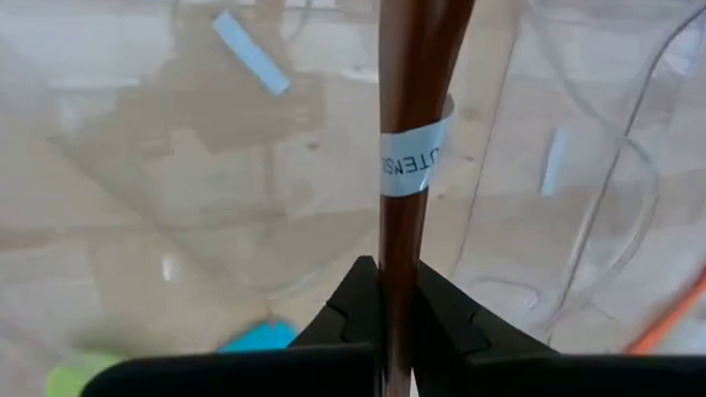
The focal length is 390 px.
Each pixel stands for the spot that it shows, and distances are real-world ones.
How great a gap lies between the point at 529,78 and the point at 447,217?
91 millimetres

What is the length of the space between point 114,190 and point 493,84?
0.20m

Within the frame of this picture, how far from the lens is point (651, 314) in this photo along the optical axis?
0.36 m

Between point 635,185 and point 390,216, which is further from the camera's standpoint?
point 635,185

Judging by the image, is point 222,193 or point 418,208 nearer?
point 418,208

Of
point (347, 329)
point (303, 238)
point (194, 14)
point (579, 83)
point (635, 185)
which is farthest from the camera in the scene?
point (635, 185)

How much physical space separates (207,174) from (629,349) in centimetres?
41.4

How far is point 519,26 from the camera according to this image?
204 millimetres

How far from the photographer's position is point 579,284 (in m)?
0.30

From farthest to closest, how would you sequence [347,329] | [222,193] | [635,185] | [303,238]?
[635,185], [303,238], [222,193], [347,329]

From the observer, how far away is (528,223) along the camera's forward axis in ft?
0.85

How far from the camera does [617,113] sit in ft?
0.82

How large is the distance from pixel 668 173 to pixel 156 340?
364mm

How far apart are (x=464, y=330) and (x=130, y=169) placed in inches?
6.32

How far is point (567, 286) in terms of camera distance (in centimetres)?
30.0

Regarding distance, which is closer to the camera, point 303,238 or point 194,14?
point 194,14

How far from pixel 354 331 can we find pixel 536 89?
0.21m

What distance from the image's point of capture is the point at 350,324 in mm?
68

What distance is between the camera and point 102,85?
0.15m

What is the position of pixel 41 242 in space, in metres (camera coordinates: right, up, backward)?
(-0.136, -0.019, -0.169)

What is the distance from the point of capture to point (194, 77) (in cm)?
16.5

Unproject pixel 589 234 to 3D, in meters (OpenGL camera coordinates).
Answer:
(0.176, -0.027, -0.285)

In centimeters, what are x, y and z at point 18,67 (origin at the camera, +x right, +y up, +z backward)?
(-12.5, 4.9, -14.5)
